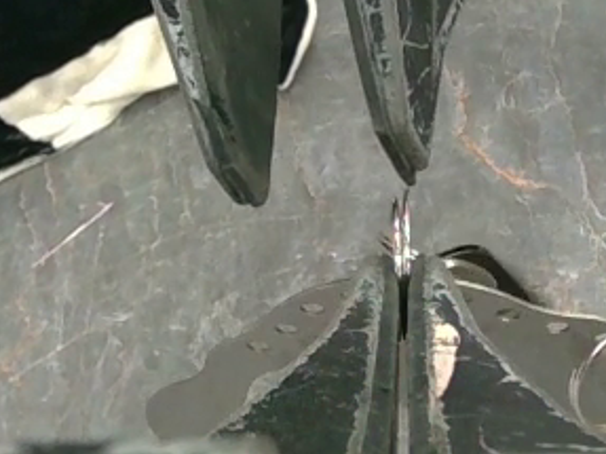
Is the spot at (324, 178) less than 150 cm out from the lens?

Yep

I'd like the distance from the camera to the spot at (20, 402). No need to be exact.

About 60 cm

What distance is the spot at (573, 292) from the camera at? No need to be exact.

About 55 cm

Compare the spot at (581, 383) with the spot at (224, 102): which one is closer to the camera?

The spot at (224, 102)

Distance of the spot at (87, 229) relative to the spot at (573, 292)? No need to be exact.

About 34 cm

Now find how far the spot at (324, 178) is from the spot at (64, 277). No need to be exact.

About 19 cm

what depth is the spot at (87, 229) at
No need to be exact.

About 68 cm

Please verify whether the lens is less than 150 cm from the spot at (64, 277).

Yep

